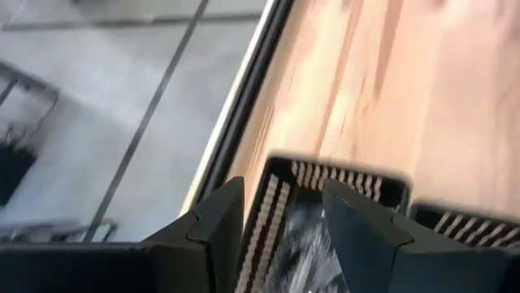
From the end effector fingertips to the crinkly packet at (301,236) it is 13.4 cm.
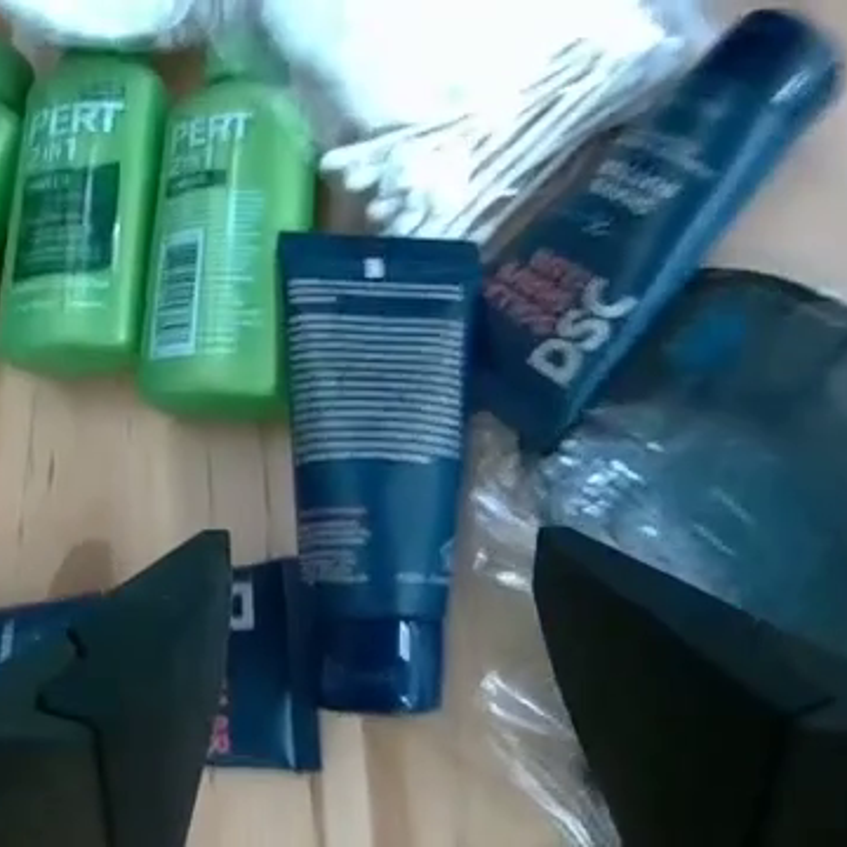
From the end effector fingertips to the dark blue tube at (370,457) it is 4.4 cm.
